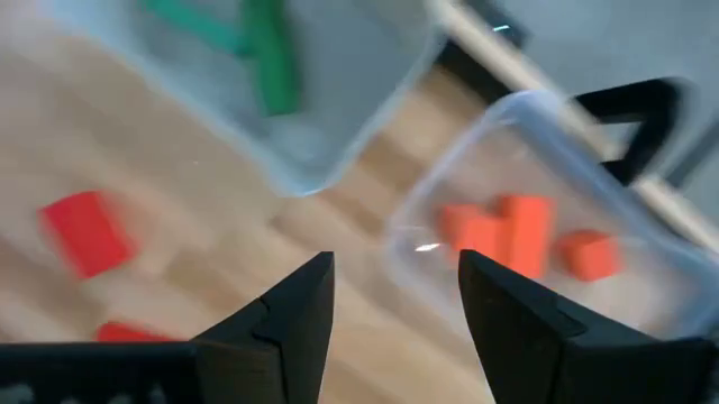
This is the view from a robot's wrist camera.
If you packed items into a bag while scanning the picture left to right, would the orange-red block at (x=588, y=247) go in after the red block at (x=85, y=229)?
yes
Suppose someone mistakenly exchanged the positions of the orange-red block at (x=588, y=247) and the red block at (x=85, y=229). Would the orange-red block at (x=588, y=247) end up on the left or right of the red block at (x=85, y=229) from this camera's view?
left
